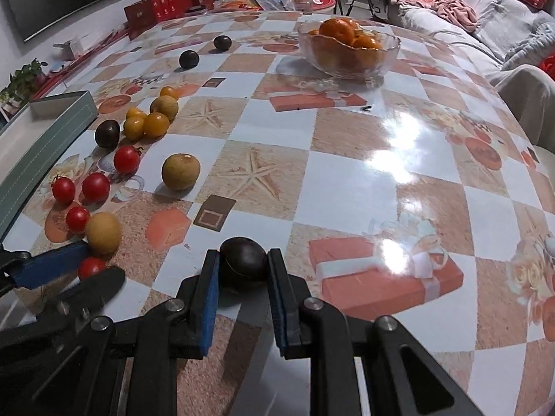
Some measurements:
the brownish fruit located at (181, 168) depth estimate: 15.5 cm
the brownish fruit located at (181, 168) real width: 2.6 cm
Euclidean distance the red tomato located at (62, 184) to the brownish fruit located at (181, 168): 11.4 cm
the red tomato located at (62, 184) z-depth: 17.0 cm
